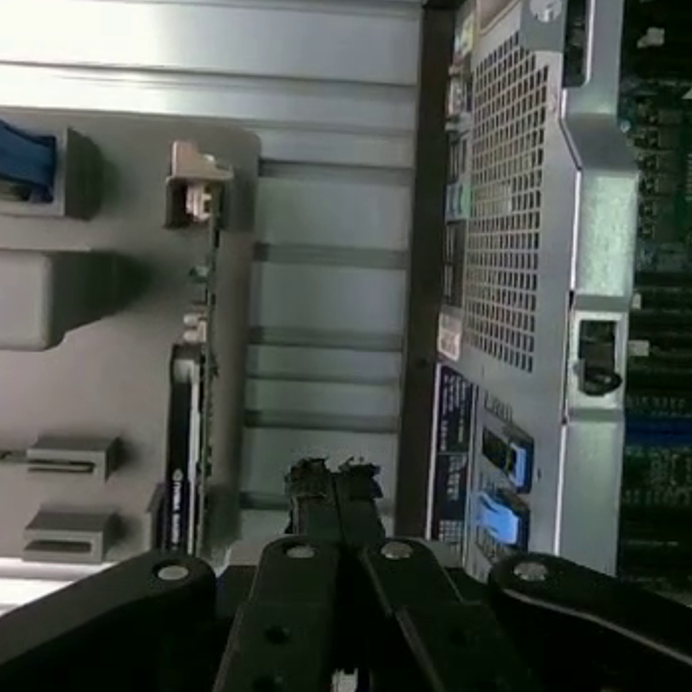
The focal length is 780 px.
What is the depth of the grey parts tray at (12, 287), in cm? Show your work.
Real size ≈ 20.8 cm
Opposite edges: (0, 554), (21, 112)
Size in the image = sqrt((21 - 0)^2 + (554 - 112)^2) = 442 px
Depth = focal length * real size / size in the image = 780 * 20.8 / 442 = 36.7 cm
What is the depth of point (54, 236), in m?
0.362
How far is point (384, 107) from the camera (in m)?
0.368
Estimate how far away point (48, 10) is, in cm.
36.6
